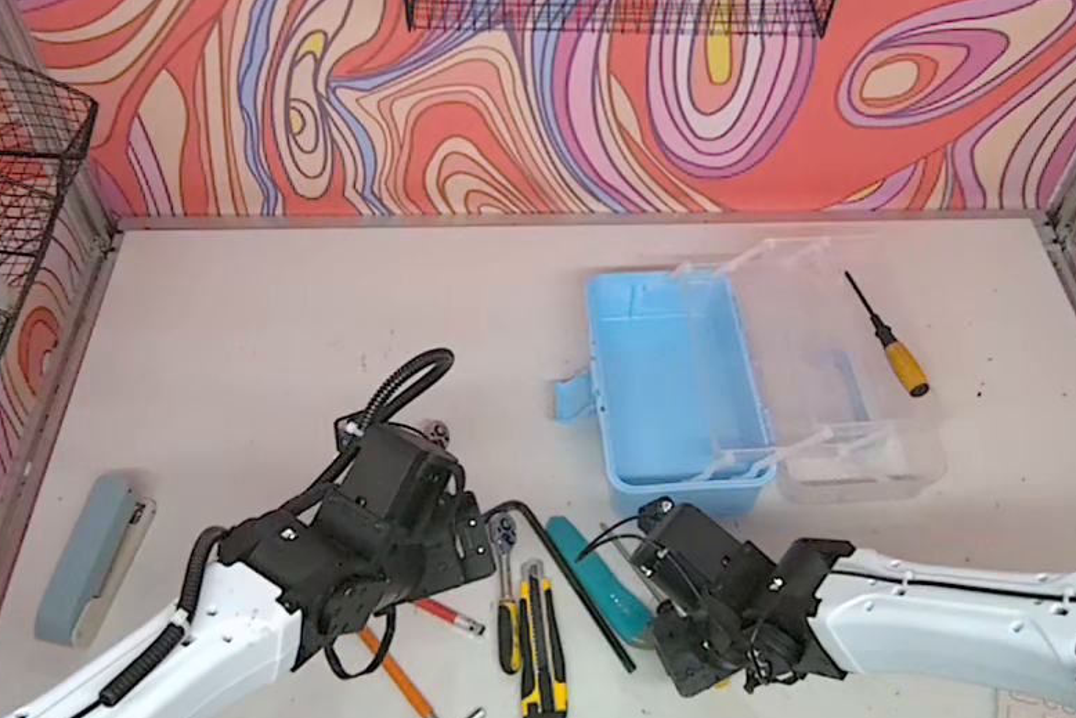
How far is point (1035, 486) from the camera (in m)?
1.010
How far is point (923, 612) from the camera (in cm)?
56.9
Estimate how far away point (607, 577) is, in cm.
93.6
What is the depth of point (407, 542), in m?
0.725
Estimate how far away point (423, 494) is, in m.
0.661
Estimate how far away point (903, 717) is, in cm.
86.5
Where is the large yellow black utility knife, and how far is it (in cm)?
(544, 700), 85.4 cm
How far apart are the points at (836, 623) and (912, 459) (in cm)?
46.5
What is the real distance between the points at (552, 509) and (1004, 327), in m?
0.566
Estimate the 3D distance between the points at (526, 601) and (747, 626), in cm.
28.9
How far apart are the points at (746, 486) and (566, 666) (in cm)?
23.2
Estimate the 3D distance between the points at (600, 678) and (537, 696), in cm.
6.3
